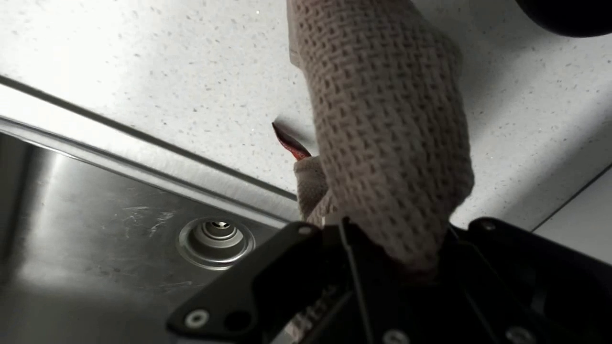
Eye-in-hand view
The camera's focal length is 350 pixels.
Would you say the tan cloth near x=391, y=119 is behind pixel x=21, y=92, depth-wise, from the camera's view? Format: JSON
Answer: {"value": false}
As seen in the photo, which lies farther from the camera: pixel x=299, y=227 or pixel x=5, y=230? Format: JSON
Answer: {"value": "pixel x=5, y=230"}
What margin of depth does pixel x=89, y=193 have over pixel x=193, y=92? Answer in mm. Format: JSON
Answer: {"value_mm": 197}
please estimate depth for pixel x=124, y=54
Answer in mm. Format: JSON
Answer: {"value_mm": 245}
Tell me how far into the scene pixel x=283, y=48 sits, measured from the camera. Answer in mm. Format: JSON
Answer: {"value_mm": 253}
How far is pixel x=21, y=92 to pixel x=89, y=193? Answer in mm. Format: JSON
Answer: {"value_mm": 241}
